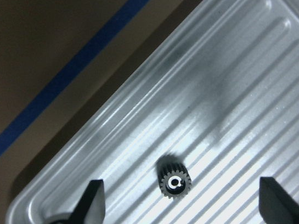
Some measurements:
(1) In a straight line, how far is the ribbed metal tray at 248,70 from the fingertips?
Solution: ~8.7 centimeters
